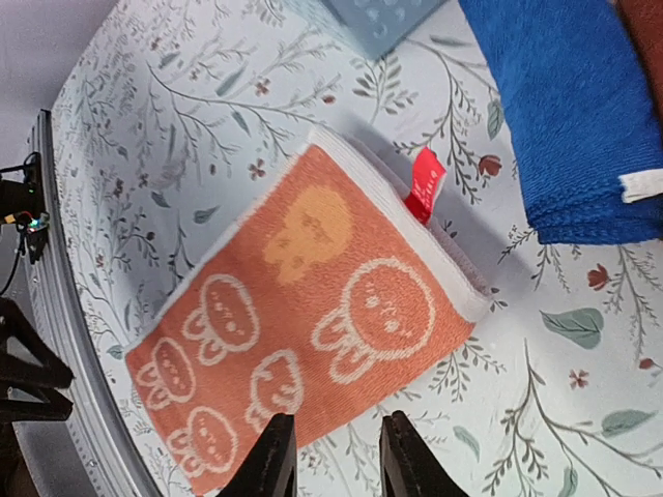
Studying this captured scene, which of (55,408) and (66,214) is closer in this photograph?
(55,408)

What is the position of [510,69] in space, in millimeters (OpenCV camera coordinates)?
(80, -79, 132)

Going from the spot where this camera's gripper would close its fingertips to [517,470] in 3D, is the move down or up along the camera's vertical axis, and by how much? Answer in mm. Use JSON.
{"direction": "down", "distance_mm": 63}

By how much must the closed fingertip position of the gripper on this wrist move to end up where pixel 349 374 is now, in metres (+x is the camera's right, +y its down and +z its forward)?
(0.007, 0.011, 0.073)

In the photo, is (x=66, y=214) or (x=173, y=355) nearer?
(x=173, y=355)

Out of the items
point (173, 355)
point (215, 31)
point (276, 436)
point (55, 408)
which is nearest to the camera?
point (276, 436)

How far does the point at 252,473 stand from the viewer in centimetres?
6.3

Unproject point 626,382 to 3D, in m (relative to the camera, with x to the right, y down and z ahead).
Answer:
(0.142, 0.066, 0.121)

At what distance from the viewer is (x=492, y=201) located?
0.525ft

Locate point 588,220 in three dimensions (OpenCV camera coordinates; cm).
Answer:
(8.6, -0.9, 9.7)

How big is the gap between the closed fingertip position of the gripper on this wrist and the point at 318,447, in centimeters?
11.8

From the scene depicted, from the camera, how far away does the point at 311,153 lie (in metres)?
0.186

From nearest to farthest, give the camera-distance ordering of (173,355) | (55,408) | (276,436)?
(276,436) < (55,408) < (173,355)

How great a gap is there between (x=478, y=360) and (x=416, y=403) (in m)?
0.039

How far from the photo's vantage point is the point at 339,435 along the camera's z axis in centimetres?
18.3

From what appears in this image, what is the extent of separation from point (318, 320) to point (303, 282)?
2.2 centimetres

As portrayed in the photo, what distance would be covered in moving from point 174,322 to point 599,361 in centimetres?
25.9

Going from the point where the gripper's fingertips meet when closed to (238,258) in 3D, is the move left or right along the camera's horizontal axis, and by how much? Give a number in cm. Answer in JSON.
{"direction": "left", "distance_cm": 5.8}

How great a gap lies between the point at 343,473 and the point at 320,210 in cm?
15.4

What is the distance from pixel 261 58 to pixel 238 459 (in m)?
0.278

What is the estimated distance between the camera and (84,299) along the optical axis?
0.318 metres

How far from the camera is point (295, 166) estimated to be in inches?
7.49

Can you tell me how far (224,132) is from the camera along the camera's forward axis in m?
0.240

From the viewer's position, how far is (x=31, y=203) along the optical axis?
0.397m

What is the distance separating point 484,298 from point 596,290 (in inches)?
2.54

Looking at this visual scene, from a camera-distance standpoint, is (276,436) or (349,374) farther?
(349,374)

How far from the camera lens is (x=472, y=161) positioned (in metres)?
0.166
